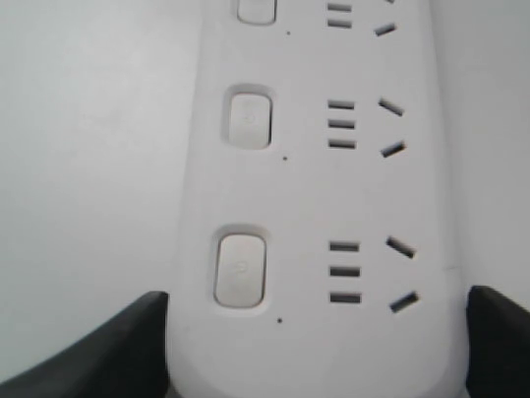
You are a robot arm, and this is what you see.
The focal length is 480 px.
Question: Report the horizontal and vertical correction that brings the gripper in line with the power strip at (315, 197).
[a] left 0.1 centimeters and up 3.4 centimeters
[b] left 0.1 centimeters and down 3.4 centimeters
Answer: [a] left 0.1 centimeters and up 3.4 centimeters

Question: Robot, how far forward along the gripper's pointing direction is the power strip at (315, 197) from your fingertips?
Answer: 1.2 centimeters.

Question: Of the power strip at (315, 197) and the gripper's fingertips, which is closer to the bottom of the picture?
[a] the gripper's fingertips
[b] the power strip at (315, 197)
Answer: [a] the gripper's fingertips

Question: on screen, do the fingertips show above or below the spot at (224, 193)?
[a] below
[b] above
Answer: [a] below

